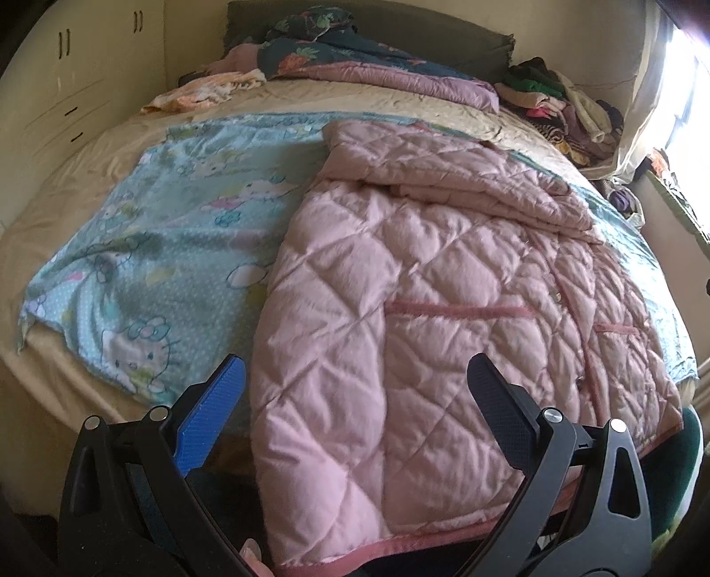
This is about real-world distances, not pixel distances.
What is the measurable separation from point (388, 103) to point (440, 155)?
639 mm

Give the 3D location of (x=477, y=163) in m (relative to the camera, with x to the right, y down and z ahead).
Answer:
(0.167, -0.163, 0.321)

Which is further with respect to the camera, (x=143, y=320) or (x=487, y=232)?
(x=487, y=232)

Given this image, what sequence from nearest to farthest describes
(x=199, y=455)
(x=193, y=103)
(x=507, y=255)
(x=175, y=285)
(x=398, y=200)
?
1. (x=199, y=455)
2. (x=175, y=285)
3. (x=507, y=255)
4. (x=398, y=200)
5. (x=193, y=103)

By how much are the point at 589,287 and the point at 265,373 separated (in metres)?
0.369

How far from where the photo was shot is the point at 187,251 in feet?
0.782

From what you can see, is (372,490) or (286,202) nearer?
(372,490)

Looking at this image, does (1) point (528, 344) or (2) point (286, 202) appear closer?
(1) point (528, 344)

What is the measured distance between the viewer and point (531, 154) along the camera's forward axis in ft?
2.383

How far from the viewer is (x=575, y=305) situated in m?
0.228

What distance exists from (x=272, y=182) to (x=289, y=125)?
24.8 centimetres

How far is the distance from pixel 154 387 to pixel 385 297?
195 mm

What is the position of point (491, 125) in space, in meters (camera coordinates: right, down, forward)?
(0.539, -0.619, 0.851)

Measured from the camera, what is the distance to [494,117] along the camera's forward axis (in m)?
1.001

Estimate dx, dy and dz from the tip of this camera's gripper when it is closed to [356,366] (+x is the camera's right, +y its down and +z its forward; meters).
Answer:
(0.002, 0.018, 0.037)

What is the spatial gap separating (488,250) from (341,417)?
0.710 feet

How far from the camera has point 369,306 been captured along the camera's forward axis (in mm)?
196

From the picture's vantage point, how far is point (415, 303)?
0.668 ft

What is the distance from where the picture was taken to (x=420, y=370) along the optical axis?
173mm

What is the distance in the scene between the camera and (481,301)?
211 mm

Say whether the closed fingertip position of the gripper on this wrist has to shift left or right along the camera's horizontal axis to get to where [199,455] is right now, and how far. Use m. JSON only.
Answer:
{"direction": "left", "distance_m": 0.048}

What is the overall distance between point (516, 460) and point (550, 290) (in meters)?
0.245

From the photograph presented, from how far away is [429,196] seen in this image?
31.6 centimetres

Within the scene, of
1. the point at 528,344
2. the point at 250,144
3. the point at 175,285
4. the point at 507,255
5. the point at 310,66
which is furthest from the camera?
the point at 310,66

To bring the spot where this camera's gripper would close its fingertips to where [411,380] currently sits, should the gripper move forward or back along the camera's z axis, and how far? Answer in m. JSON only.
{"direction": "forward", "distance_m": 0.040}

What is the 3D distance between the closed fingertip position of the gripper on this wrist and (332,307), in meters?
0.064

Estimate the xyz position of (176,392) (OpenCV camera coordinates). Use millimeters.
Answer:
(-131, 81, 158)
